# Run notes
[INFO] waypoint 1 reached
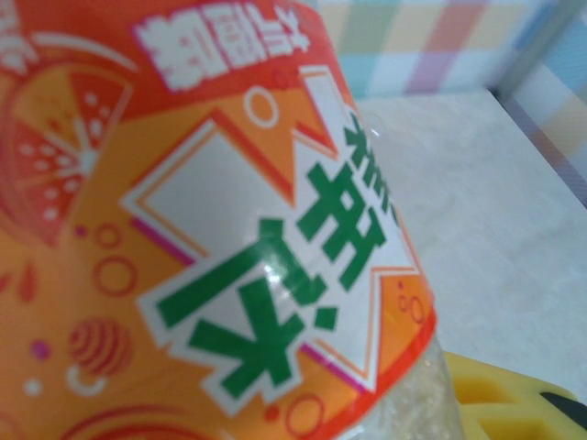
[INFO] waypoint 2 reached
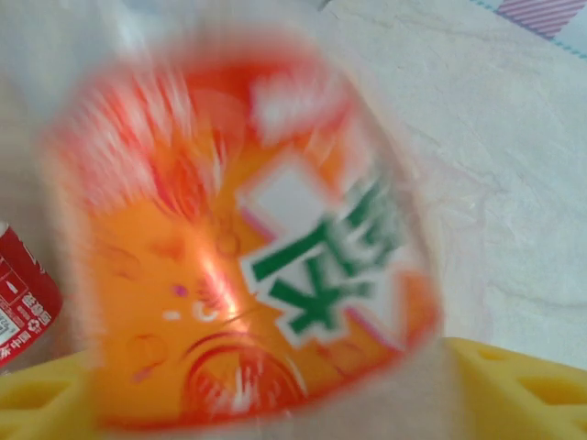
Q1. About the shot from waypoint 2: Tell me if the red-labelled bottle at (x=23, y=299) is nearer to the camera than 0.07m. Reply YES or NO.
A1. NO.

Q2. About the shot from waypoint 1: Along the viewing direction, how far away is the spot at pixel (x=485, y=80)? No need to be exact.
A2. The picture puts the spot at pixel (x=485, y=80) at a depth of 0.77m.

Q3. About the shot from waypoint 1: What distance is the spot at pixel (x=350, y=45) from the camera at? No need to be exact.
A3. The spot at pixel (x=350, y=45) lies at roughly 0.60m from the camera.

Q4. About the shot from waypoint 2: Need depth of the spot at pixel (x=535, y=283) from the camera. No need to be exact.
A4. The spot at pixel (x=535, y=283) sits 0.41m from the camera.

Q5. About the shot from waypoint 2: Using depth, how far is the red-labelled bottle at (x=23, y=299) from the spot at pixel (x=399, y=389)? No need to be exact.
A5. The vector from the red-labelled bottle at (x=23, y=299) to the spot at pixel (x=399, y=389) has a length of 0.35m.

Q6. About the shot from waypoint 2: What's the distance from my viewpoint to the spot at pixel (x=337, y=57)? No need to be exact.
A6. The distance between the lens and the spot at pixel (x=337, y=57) is 0.47m.

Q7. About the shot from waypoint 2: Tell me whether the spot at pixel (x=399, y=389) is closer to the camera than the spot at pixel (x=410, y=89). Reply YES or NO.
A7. YES.

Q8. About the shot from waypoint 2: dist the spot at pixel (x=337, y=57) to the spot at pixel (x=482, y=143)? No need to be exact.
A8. The distance from the spot at pixel (x=337, y=57) to the spot at pixel (x=482, y=143) is 0.22m.

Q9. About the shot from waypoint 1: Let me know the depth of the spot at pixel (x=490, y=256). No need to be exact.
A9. The camera sees the spot at pixel (x=490, y=256) at a depth of 0.53m.

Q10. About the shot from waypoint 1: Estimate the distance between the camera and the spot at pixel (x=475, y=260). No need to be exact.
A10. The range from the camera to the spot at pixel (x=475, y=260) is 0.52m.

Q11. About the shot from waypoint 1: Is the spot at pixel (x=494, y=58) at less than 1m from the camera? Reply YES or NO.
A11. YES.

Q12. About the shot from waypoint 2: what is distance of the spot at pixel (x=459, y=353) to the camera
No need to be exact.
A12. The spot at pixel (x=459, y=353) has a depth from the camera of 0.08m.

